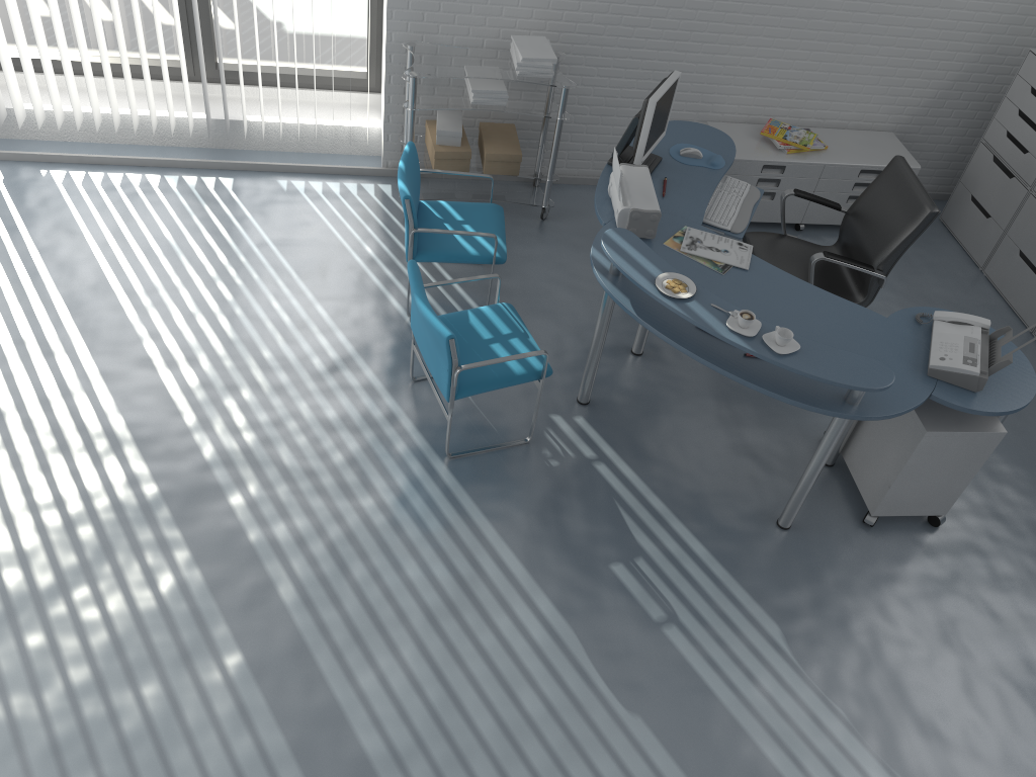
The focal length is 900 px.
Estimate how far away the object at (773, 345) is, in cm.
326.7
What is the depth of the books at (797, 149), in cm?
533.9
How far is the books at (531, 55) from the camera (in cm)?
475.4
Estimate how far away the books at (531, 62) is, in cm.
477.4
